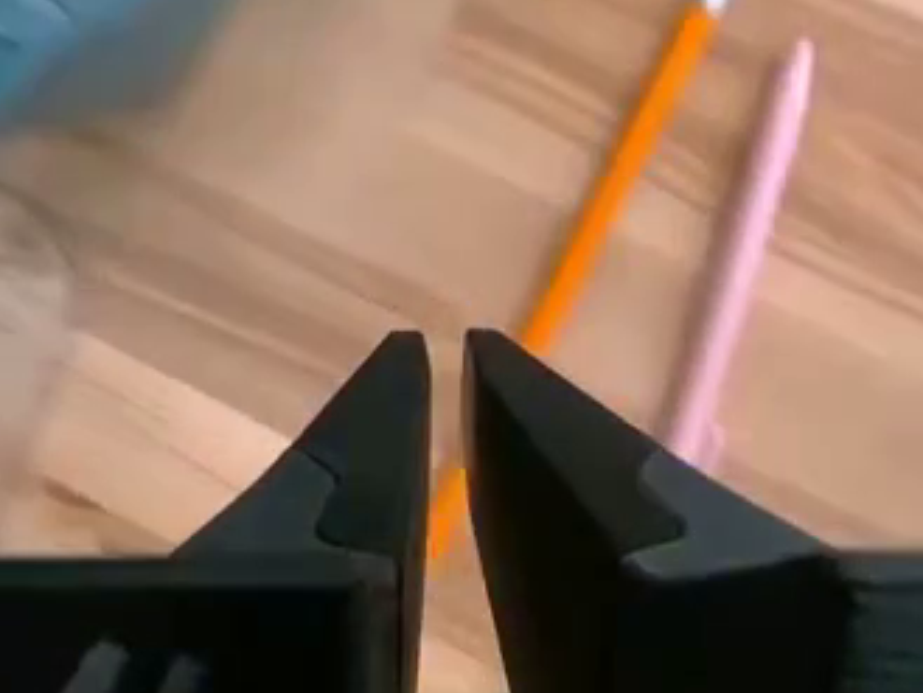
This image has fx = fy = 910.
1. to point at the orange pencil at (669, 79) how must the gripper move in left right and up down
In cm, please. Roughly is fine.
Go 6 centimeters to the right and 1 centimeter up.
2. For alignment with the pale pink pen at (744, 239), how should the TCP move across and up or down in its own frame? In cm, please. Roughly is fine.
To center the pale pink pen at (744, 239) on the tool axis, the gripper moves 8 centimeters to the right and 3 centimeters down.
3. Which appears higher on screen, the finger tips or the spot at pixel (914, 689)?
The finger tips are higher in the 2D image.
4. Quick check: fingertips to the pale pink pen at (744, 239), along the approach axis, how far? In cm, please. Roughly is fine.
Close to 11 centimeters.
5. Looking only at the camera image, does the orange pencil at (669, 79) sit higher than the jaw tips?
Yes.
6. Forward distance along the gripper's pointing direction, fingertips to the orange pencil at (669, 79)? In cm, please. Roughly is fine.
13 centimeters from the fingertips.
